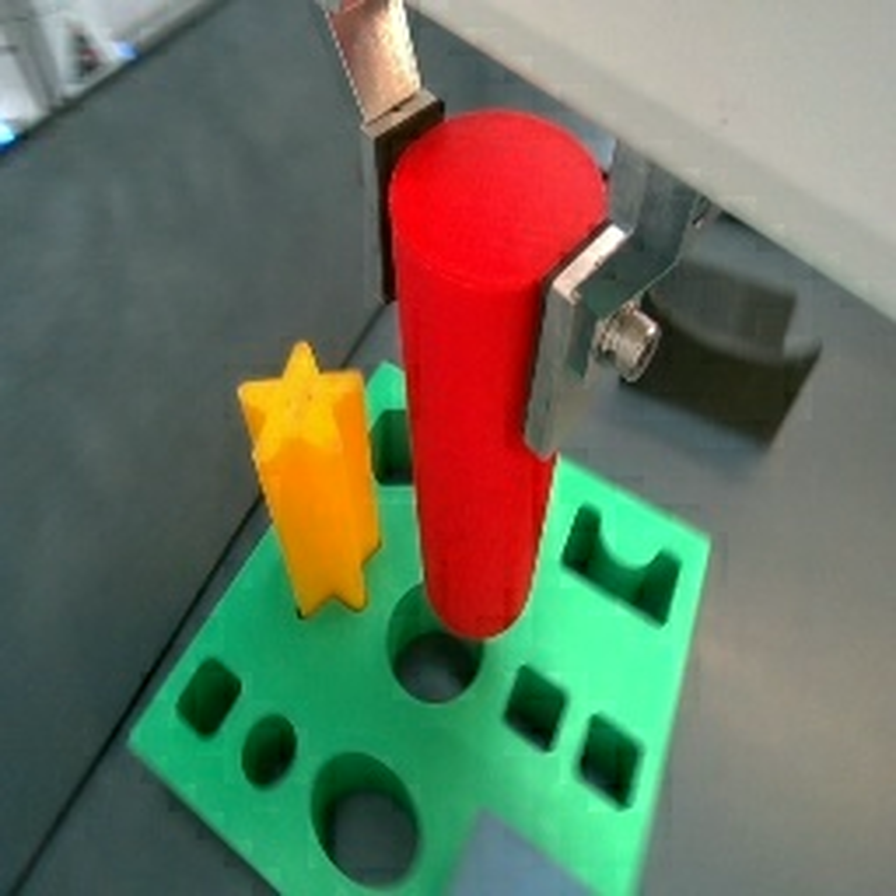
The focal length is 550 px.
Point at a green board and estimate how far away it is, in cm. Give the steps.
Pixel: (558, 726)
Endpoints: (239, 577), (656, 799)
Size in the image = √((656 - 239)² + (799 - 577)²) = 472 px
Actual size ≈ 23.0 cm
Depth = focal length × actual size / size in the image = 550 × 23.0 / 472 = 26.8 cm
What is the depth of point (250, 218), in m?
0.405
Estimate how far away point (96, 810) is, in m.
0.294
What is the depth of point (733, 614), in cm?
35.2
